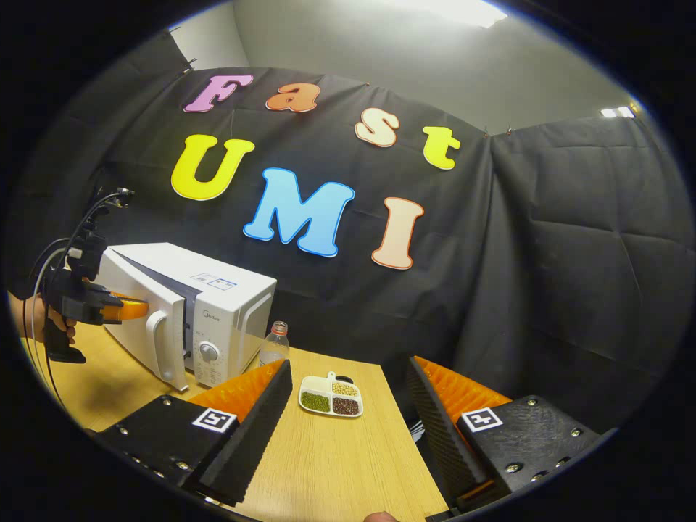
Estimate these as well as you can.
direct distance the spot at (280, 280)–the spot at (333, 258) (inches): 8.3
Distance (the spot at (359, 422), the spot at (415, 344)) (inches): 19.2
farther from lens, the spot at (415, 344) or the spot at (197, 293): spot at (415, 344)
